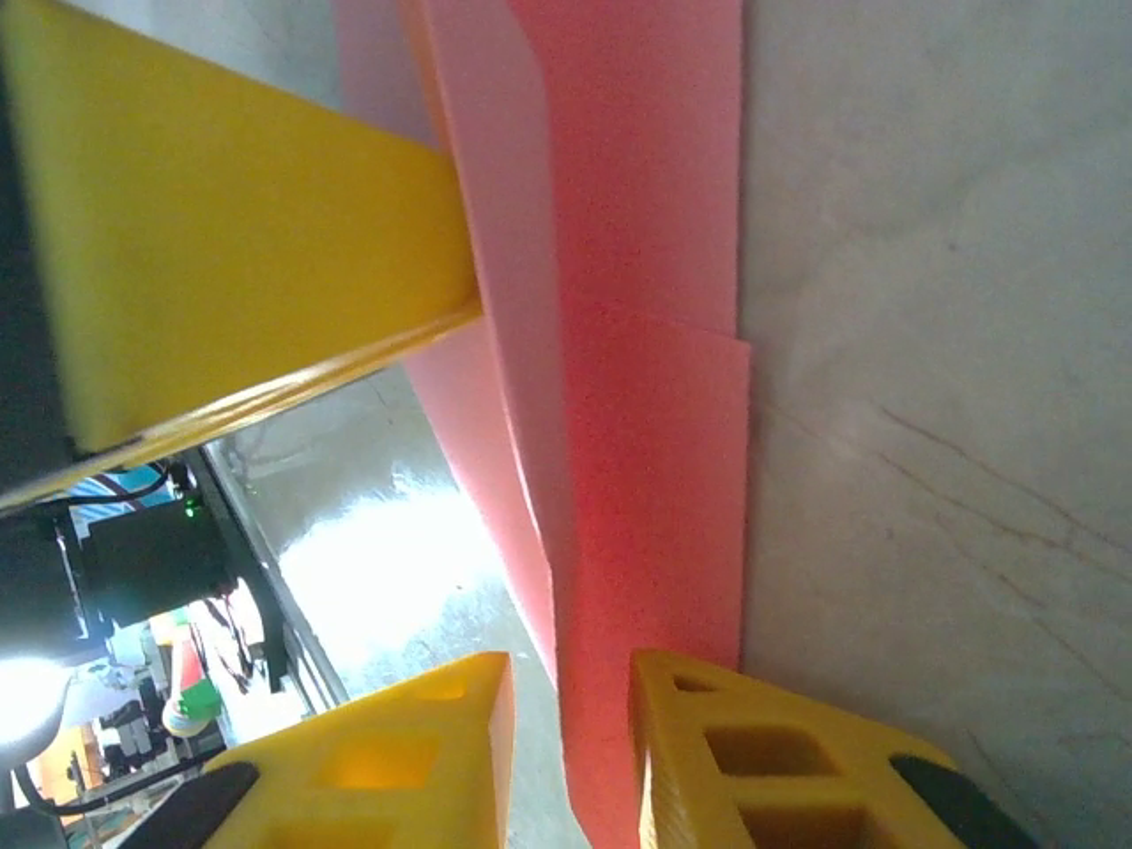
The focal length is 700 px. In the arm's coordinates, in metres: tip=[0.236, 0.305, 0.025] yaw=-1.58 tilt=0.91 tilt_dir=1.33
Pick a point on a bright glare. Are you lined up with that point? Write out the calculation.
Bright glare: pixel (32, 676)
Where the gripper would land if it went straight down: (634, 655)
Error right in the picture ~ -0.335 m
Error up in the picture ~ -0.148 m
Picture right, in the arm's axes = (cos(yaw), sin(yaw)) = (cos(-1.58), sin(-1.58)) = (-0.009, -1.000)
Picture up, in the arm's axes = (-sin(yaw), cos(yaw)) = (1.000, -0.009)
Move = error right * picture right + error up * picture up = -0.335 * (-0.009, -1.000) + (-0.148) * (1.000, -0.009) = (-0.145, 0.336) m
New position = tip + move = (0.236, 0.305) + (-0.145, 0.336) = (0.091, 0.641) m
Length of the move = sqrt((-0.145)**2 + 0.336**2) = 0.366 m
Lined up (within 0.02 m)? 0.366 >= 0.02, so no
